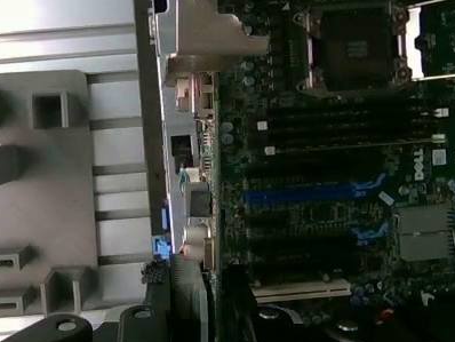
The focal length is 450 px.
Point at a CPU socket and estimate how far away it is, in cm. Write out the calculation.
Pixel: (356, 41)
Edge pixels: (306, 52), (405, 47)
Size in pixels = √((405 - 306)² + (52 - 47)²) = 99 px
Physical size ≈ 8.2 cm
Depth = focal length × physical size / size in pixels = 450 × 8.2 / 99 = 37.3 cm
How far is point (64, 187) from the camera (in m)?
0.385
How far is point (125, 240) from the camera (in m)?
0.393
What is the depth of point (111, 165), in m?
0.389
